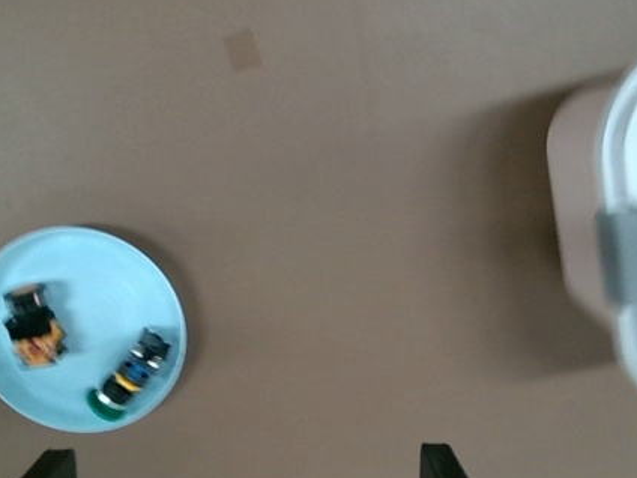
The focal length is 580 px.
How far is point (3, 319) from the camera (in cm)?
51.1
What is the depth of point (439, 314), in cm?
52.0
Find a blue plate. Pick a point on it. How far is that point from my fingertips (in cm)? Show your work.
Where the fingertips would meet: at (252, 459), depth ≈ 16.4 cm
Blue plate: at (108, 292), depth ≈ 50.8 cm
Ahead = object depth − fingertip depth = 50.8 − 16.4 = 34.4 cm
Right of the fingertips ≈ -14.7 cm
Down from the fingertips ≈ -1.6 cm
Total distance = √(ahead² + right² + down²) = √(34.4² + (-14.7)² + (-1.6)²) = 37.4 cm
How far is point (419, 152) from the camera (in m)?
0.491
